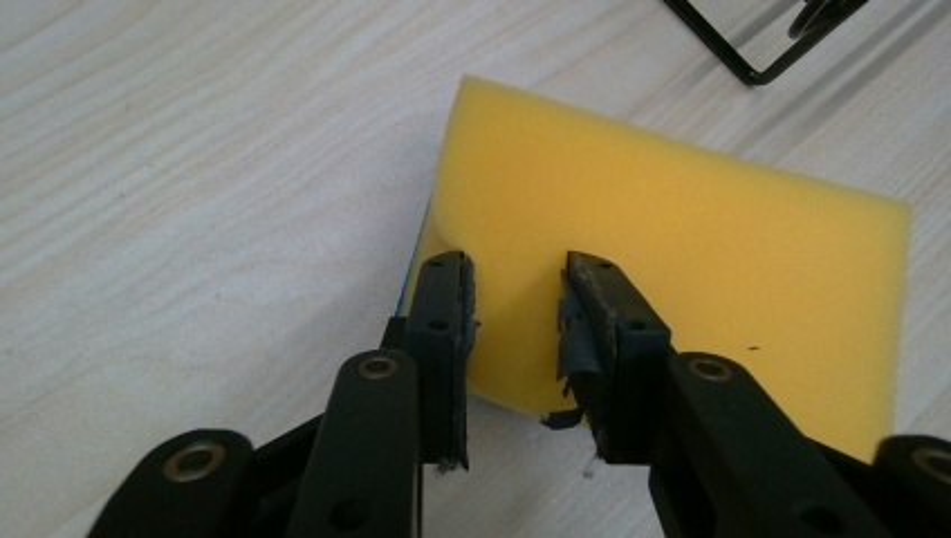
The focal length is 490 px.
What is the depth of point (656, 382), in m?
0.075
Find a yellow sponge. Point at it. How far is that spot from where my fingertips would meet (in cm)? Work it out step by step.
Where the fingertips would meet: at (517, 301), depth ≈ 11.4 cm
Yellow sponge: at (756, 252), depth ≈ 11.1 cm
Ahead = object depth - fingertip depth = 11.1 - 11.4 = -0.3 cm
Right of the fingertips ≈ 5.5 cm
Down from the fingertips ≈ -1.1 cm
Total distance = √(ahead² + right² + down²) = √((-0.3)² + 5.5² + (-1.1)²) = 5.6 cm
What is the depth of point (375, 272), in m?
0.135
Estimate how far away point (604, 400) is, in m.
0.077
